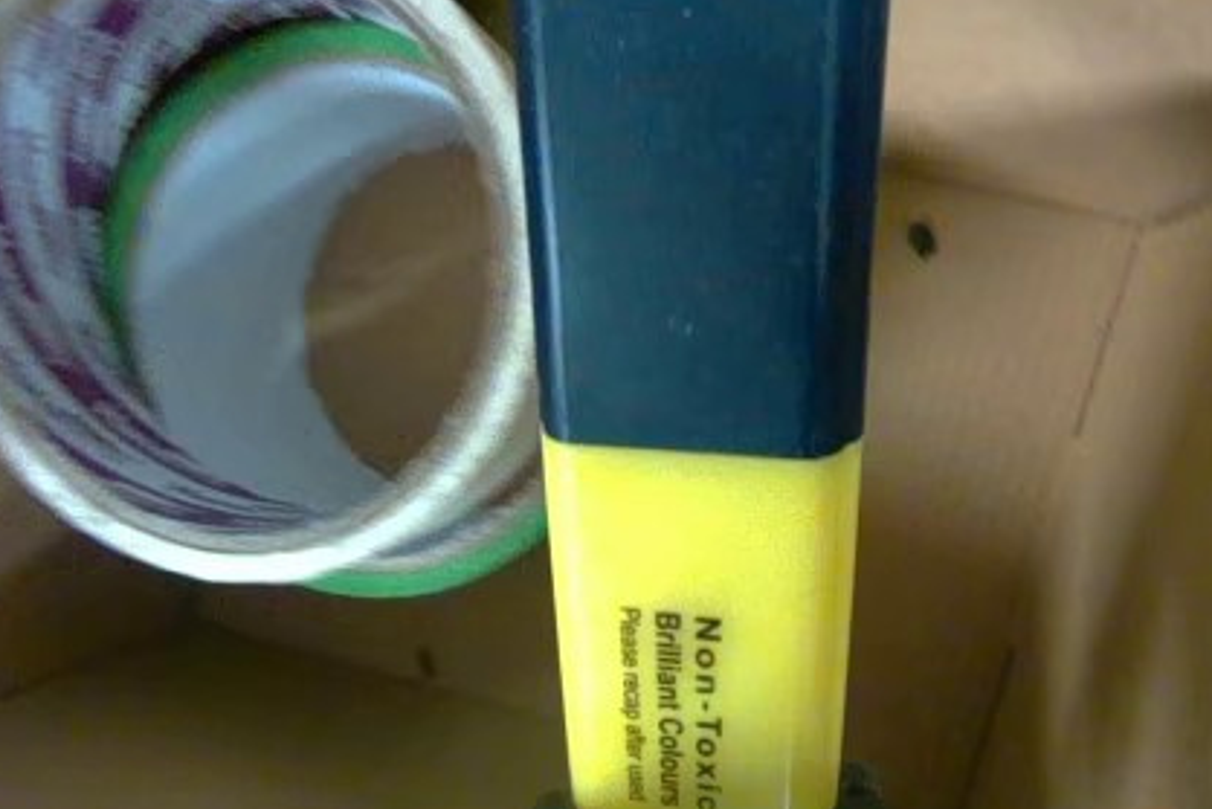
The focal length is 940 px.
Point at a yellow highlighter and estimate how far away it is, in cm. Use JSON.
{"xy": [700, 71], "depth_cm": 5.8}
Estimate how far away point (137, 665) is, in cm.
19.3
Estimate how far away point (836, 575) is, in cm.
7.1
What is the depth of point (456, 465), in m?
0.127
